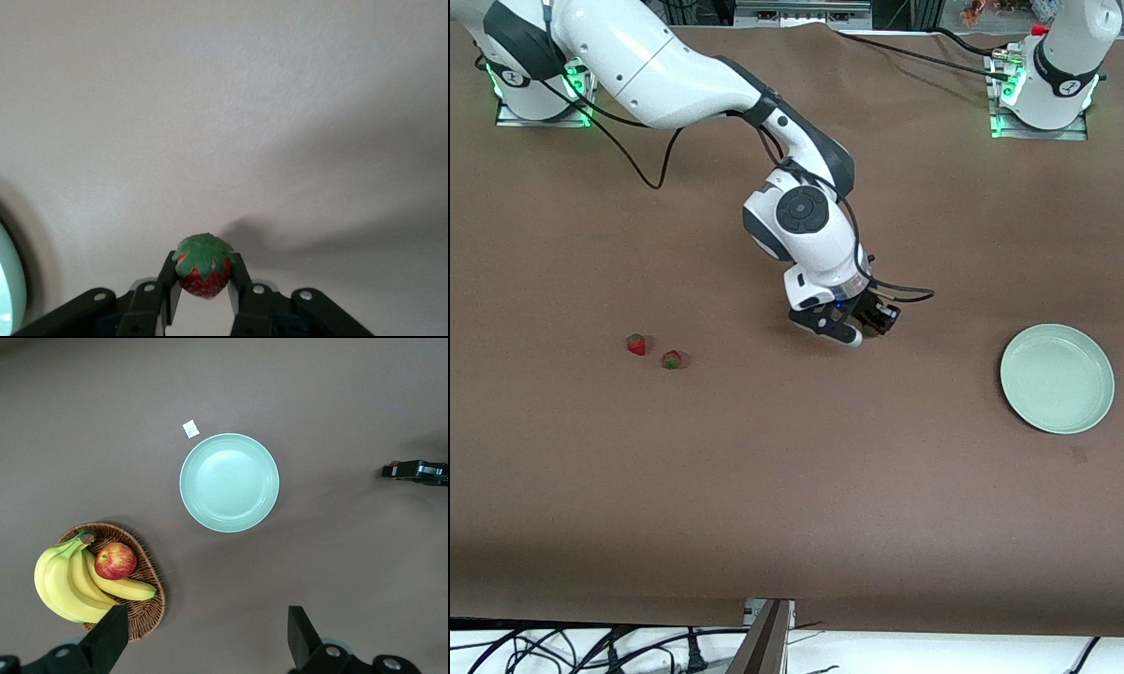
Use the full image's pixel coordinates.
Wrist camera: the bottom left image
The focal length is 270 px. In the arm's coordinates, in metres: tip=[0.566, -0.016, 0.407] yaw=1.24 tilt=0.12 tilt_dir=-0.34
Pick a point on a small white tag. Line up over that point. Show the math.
Small white tag: pixel (190, 428)
Spot straight below the gripper: (221, 498)
Error right in the picture ≈ -0.058 m
Error up in the picture ≈ 0.141 m
Picture right, in the arm's axes = (cos(yaw), sin(yaw)) = (cos(1.24), sin(1.24)) = (0.325, 0.946)
Picture up, in the arm's axes = (-sin(yaw), cos(yaw)) = (-0.946, 0.325)
Move = error right * picture right + error up * picture up = -0.058 * (0.325, 0.946) + 0.141 * (-0.946, 0.325) = (-0.152, -0.009) m
Goal = tip + move = (0.566, -0.016) + (-0.152, -0.009) = (0.414, -0.025) m
Length of the move = sqrt((-0.152)^2 + (-0.009)^2) = 0.152 m
Lined up before the move (within 0.02 m)? 0.152 >= 0.02, so no
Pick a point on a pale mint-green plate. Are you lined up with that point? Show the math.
Pale mint-green plate: pixel (229, 483)
Spot straight below the gripper: (221, 498)
Error right in the picture ≈ 0.017 m
Error up in the picture ≈ 0.030 m
Picture right, in the arm's axes = (cos(yaw), sin(yaw)) = (cos(1.24), sin(1.24)) = (0.325, 0.946)
Picture up, in the arm's axes = (-sin(yaw), cos(yaw)) = (-0.946, 0.325)
Move = error right * picture right + error up * picture up = 0.017 * (0.325, 0.946) + 0.030 * (-0.946, 0.325) = (-0.023, 0.026) m
Goal = tip + move = (0.566, -0.016) + (-0.023, 0.026) = (0.543, 0.010) m
Length of the move = sqrt((-0.023)^2 + 0.026^2) = 0.035 m
Lined up (within 0.02 m)? 0.035 >= 0.02, so no
